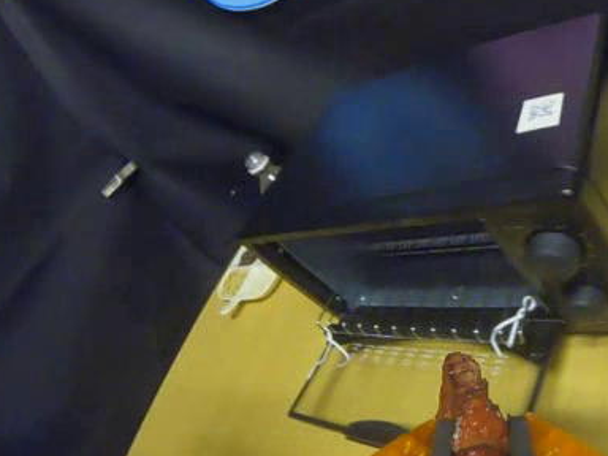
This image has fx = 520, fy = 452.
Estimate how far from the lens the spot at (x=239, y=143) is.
~114.2 cm
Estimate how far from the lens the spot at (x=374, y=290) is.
~57.0 cm
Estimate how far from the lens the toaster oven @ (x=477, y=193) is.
~29.9 cm
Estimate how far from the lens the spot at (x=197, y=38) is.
~95.4 cm
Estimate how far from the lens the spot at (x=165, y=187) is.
~127.2 cm
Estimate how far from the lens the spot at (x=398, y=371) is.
~49.3 cm
